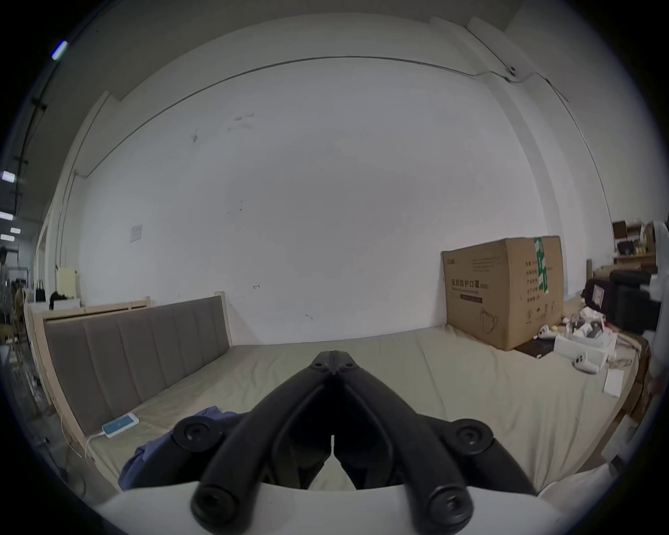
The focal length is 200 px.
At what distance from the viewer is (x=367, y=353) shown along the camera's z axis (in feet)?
3.062

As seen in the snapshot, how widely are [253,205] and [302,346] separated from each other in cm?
98.9

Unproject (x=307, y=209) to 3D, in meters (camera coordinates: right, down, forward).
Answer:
(-0.176, -0.383, 1.252)

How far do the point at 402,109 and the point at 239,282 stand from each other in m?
1.895

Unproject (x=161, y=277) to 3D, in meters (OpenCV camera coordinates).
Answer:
(-1.469, 0.080, 1.260)

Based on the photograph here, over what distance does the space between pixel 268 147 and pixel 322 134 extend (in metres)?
0.417

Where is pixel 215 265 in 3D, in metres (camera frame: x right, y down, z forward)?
(-0.848, -0.018, 1.254)

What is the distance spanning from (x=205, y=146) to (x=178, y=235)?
2.686 ft

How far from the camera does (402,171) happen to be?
124.8 centimetres

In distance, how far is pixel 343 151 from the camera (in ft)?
4.135

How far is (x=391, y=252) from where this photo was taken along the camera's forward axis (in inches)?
48.67

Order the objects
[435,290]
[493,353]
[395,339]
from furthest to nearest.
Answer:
[435,290], [395,339], [493,353]

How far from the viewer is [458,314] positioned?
1061 mm

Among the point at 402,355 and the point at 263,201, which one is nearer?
the point at 402,355

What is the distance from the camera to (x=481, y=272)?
0.819 meters

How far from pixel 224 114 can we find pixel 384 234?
6.008 ft

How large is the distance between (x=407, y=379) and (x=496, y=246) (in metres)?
0.676

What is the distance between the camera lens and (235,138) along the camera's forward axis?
1.284 meters

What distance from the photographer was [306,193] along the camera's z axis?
125.6cm

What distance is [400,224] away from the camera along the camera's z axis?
1.239 meters

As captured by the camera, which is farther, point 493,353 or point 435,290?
point 435,290

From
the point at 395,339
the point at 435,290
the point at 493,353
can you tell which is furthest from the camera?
the point at 435,290

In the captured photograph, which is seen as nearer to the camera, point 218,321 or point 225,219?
point 218,321
